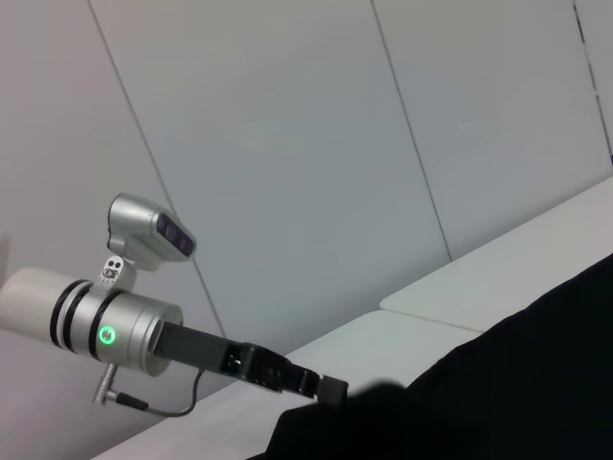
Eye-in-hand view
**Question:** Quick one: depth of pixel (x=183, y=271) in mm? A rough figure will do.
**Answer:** 796

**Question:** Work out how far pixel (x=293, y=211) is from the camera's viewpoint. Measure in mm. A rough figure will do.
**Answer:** 853

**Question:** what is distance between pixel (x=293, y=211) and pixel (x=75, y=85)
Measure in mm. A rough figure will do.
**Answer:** 331

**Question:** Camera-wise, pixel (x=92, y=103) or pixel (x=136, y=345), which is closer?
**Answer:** pixel (x=136, y=345)

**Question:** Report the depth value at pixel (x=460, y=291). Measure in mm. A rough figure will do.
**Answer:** 794

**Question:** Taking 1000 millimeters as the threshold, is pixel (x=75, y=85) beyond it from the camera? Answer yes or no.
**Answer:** no

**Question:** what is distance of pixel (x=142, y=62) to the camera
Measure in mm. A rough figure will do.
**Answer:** 750

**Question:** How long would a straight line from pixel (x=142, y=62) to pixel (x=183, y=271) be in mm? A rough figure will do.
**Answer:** 279

